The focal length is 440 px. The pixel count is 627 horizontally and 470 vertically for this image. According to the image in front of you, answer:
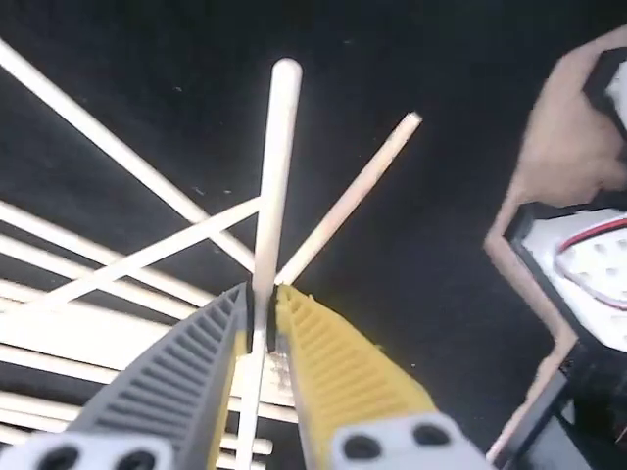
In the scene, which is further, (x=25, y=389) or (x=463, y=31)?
(x=25, y=389)

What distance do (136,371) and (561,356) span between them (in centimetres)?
17.3

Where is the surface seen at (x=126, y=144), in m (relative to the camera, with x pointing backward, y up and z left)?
(-0.159, 0.030, 0.062)

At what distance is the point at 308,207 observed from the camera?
165mm

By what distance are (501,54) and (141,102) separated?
12.0 centimetres

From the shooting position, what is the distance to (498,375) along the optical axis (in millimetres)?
189

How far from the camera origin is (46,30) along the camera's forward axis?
0.14 meters

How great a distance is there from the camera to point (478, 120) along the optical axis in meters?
0.15

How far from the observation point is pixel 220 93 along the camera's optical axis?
0.15m

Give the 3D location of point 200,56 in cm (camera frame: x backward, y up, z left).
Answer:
(-14.7, 5.7, 3.4)

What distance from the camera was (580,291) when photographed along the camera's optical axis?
15.6 cm

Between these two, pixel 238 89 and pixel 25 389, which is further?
pixel 25 389

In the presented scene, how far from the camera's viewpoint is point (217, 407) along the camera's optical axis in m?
0.09

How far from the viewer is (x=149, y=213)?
0.17 metres

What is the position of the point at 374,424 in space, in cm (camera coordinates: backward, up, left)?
(-7.7, -3.4, -1.2)

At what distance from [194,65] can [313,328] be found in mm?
95

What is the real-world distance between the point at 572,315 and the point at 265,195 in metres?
0.13

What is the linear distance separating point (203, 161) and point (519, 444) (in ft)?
0.60

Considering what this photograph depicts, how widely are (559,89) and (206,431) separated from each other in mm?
147

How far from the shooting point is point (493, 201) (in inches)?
6.34
